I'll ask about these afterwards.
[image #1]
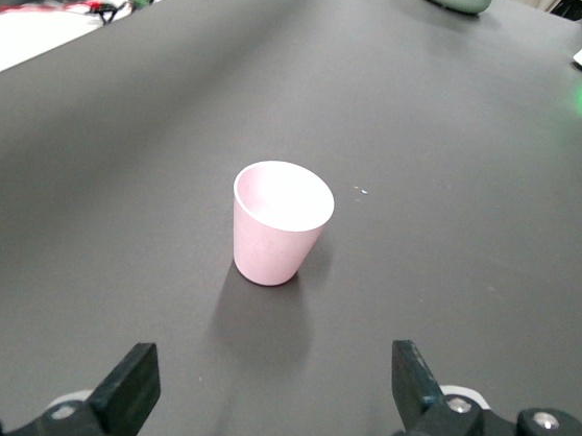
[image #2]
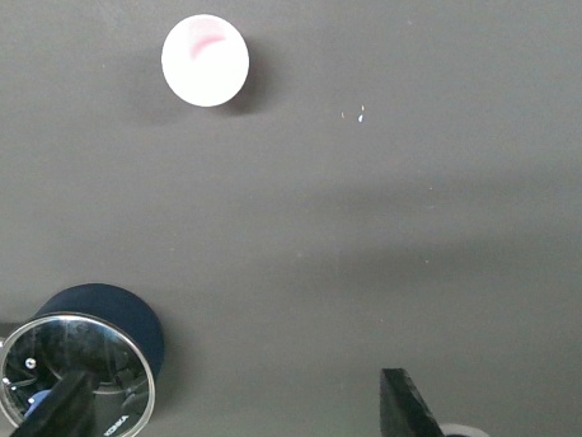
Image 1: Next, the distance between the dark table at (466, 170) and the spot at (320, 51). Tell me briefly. roughly 0.352 m
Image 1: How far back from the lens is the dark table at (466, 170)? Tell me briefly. 0.546 m.
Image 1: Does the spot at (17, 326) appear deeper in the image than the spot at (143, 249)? no
